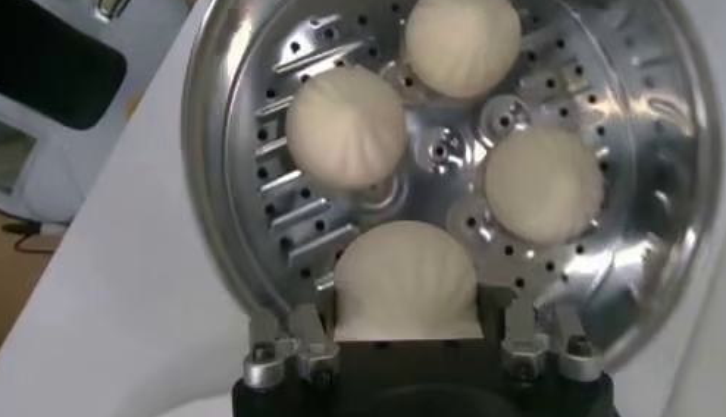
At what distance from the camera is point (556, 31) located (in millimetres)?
332

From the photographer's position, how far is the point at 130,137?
1.511 ft

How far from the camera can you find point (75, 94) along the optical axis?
3.045ft

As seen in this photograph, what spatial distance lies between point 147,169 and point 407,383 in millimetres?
388

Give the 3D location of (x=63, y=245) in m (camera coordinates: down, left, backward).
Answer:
(0.033, 0.267, -0.451)

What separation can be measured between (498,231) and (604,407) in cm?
19.3

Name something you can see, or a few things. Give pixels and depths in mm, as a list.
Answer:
- perforated tray (290, 193): 320 mm

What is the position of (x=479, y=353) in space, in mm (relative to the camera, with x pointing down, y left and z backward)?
(48, -39, -161)

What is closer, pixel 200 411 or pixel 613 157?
pixel 613 157

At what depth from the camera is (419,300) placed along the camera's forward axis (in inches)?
8.93

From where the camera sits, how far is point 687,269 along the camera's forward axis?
259mm

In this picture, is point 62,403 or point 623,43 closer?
point 623,43

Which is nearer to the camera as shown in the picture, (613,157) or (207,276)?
(613,157)

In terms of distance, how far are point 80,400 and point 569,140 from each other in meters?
0.457

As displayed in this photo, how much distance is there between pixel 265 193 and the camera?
0.319 m

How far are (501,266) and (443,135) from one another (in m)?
0.097

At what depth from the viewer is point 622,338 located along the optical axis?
0.854ft

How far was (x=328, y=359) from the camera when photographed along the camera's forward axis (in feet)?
0.506
